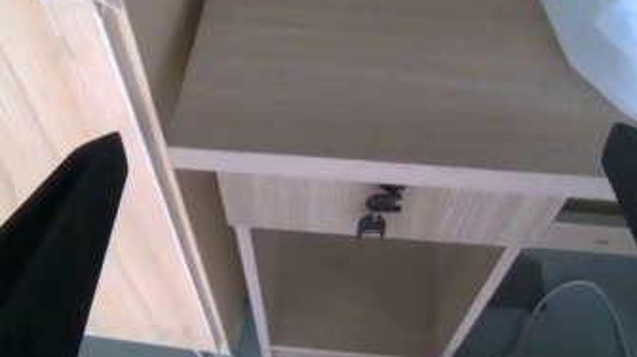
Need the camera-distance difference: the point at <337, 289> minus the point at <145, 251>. Close to 318 millimetres.
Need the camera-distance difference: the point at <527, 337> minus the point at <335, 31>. Close to 603 millimetres.
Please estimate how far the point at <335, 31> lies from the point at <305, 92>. They're about 75 millimetres apart.
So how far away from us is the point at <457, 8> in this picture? Roughly 577 millimetres from the viewpoint.
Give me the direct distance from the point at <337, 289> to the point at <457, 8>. Straight line: 600 millimetres.
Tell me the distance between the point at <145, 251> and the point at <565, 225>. It's about 461 millimetres.
